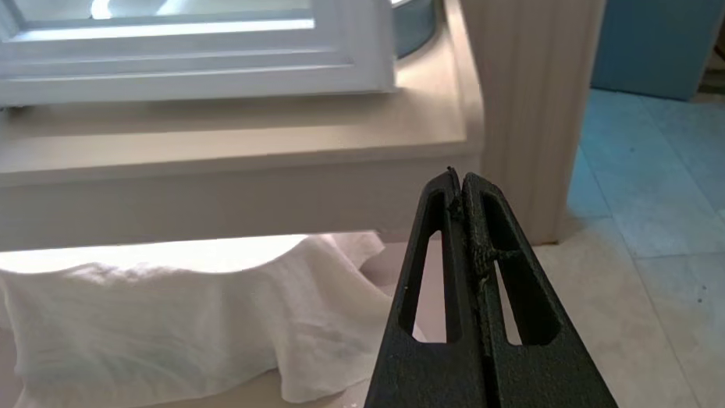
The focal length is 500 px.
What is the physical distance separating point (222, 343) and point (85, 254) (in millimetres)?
217

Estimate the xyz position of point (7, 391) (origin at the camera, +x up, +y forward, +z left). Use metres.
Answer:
(-0.302, 0.880, 0.565)

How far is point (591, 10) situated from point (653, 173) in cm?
78.4

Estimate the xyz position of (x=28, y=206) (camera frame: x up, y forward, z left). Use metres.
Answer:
(-0.003, 0.473, 0.284)

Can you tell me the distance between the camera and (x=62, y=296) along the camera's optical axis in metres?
0.74

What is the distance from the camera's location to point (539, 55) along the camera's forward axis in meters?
1.05

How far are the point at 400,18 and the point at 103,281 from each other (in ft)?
1.72

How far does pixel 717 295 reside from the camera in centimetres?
121.2

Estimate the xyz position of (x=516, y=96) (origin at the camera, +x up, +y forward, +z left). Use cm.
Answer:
(24.3, 112.7, -34.7)

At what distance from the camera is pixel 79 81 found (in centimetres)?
45.6

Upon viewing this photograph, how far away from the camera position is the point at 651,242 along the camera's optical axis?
135.3 cm

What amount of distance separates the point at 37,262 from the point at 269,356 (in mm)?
335

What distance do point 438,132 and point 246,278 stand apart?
384mm

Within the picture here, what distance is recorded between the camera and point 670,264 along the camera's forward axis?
1294 mm

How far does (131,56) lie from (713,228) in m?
1.51

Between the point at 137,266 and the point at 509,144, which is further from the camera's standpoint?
the point at 509,144

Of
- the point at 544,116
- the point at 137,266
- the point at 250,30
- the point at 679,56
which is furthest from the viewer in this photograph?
the point at 679,56

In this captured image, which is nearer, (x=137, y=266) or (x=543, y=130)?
(x=137, y=266)

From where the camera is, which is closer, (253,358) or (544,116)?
(253,358)

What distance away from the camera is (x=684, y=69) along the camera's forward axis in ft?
5.72

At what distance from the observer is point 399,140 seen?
41.4 cm

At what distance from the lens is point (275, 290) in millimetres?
699

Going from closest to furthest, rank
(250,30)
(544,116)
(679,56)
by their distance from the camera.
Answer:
(250,30), (544,116), (679,56)
